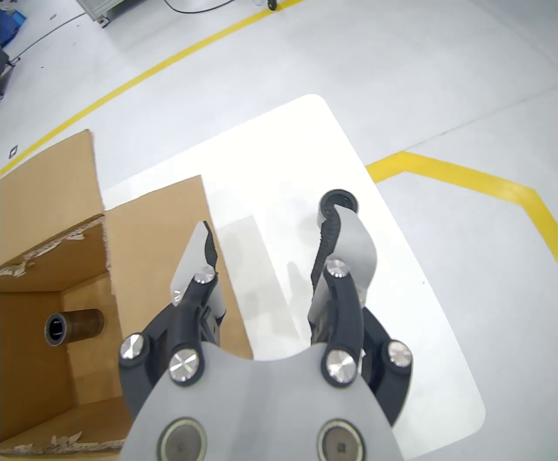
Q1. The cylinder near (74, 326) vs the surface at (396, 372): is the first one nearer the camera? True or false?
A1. False

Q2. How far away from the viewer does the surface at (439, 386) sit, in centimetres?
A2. 25.0 cm

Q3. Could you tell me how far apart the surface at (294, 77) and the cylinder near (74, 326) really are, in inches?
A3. 56.7 in

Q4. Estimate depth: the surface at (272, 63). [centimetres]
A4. 128.1 cm

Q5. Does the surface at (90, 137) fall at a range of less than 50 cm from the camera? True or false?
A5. True

